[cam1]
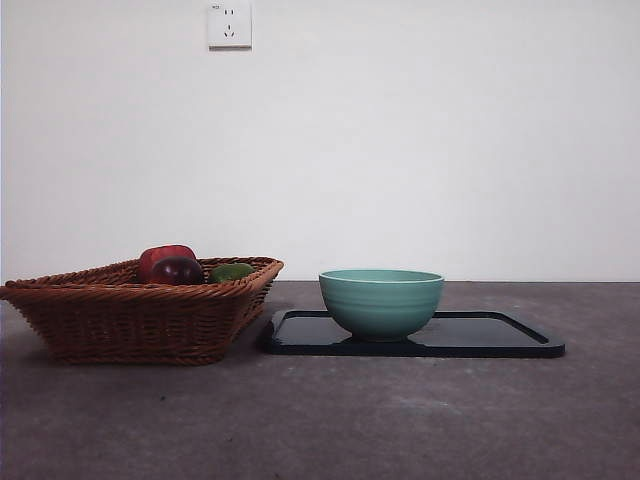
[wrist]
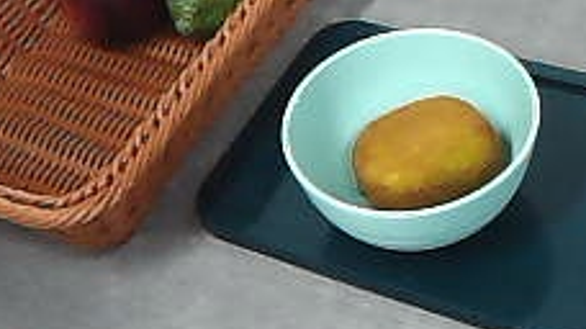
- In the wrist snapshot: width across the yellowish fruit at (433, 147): 7cm
